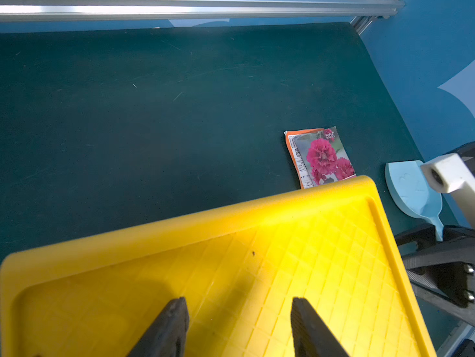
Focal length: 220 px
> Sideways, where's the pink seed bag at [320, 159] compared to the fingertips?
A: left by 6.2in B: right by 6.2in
B
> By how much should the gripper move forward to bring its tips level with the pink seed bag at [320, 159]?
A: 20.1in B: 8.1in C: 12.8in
C
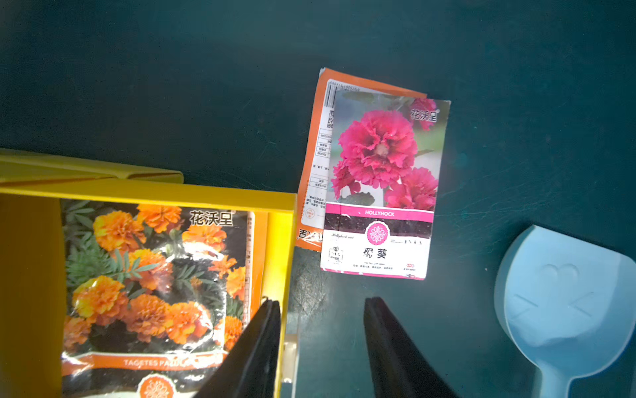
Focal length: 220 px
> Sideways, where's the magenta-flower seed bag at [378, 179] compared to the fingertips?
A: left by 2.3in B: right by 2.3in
B
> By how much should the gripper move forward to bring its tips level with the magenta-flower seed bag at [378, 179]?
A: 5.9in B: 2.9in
A
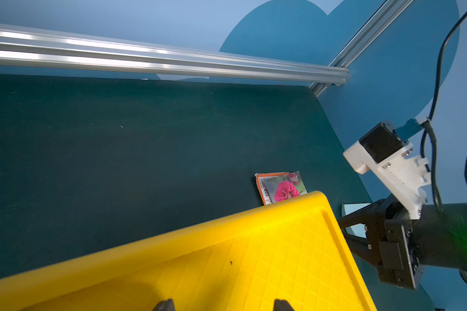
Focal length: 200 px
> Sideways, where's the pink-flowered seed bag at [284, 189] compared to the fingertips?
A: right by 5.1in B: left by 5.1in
A
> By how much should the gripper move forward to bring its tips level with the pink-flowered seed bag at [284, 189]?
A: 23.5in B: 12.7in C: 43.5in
B
